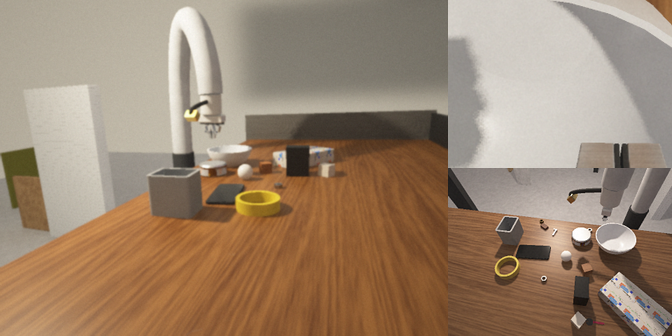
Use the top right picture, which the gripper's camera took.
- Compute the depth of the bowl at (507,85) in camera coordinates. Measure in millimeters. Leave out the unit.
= 267
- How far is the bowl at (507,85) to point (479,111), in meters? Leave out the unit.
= 0.020
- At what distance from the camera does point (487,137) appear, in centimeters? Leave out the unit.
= 27.2
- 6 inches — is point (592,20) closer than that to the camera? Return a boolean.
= False
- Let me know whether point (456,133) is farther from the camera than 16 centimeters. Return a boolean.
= True
